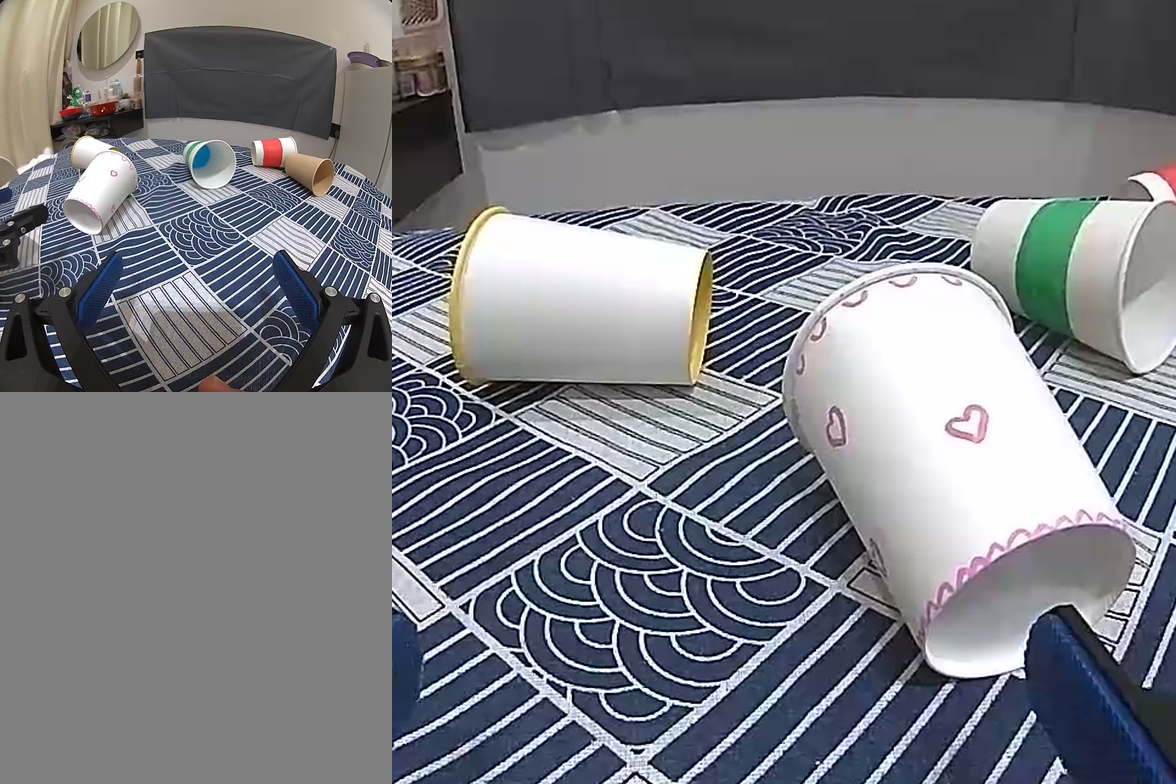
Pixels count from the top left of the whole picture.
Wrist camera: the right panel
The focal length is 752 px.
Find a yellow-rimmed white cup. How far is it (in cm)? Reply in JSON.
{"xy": [582, 319], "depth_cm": 26.7}
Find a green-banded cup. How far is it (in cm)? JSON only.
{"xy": [1088, 282], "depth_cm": 27.3}
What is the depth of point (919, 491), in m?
0.154
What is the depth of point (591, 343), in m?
0.271
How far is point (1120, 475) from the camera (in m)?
0.227
